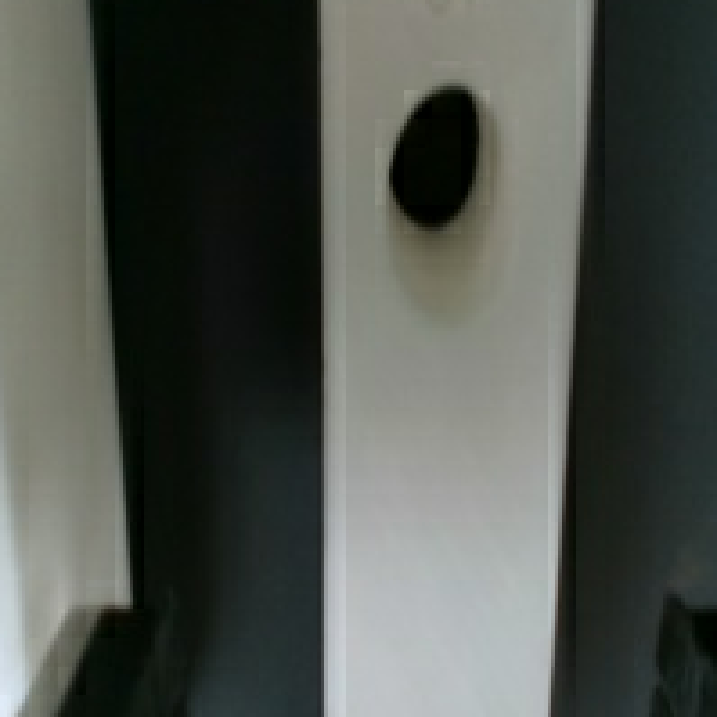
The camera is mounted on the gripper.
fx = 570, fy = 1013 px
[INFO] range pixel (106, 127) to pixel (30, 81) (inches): 1.1
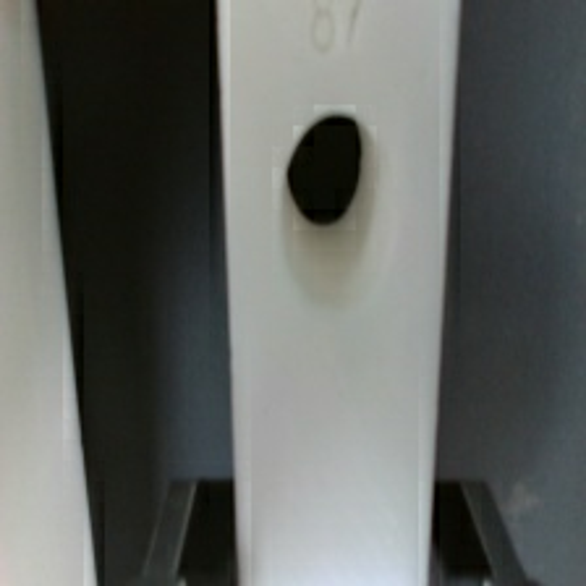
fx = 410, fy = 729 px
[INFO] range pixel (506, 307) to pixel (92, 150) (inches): 3.6
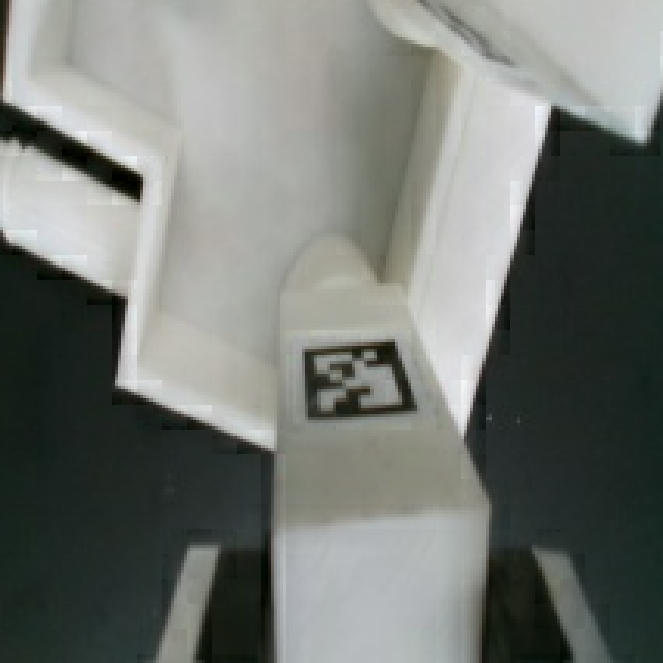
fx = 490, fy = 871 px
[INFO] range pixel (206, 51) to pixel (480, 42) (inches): 3.2
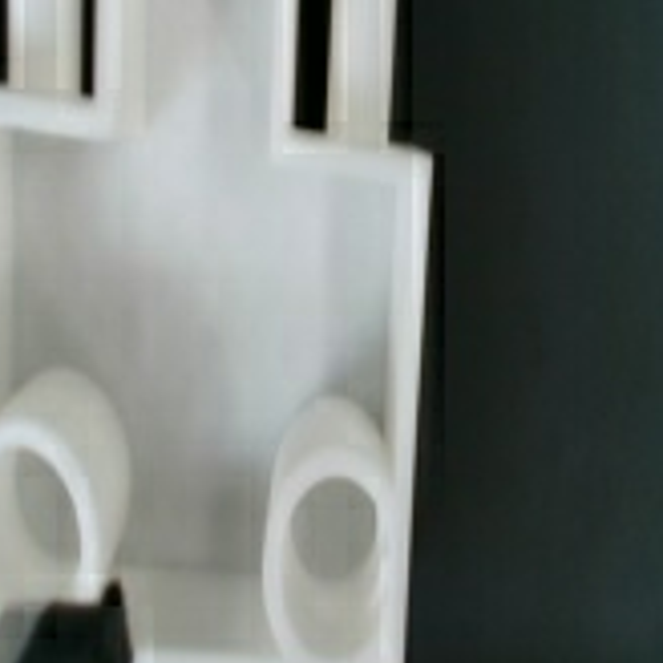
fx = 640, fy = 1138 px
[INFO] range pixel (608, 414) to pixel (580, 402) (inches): 0.3
